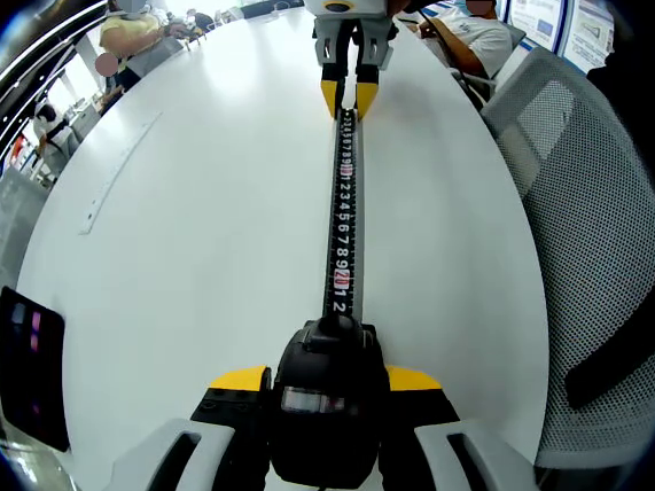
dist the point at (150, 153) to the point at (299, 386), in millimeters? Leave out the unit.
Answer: 428
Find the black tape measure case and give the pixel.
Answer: (326, 408)
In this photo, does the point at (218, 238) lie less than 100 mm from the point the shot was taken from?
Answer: no
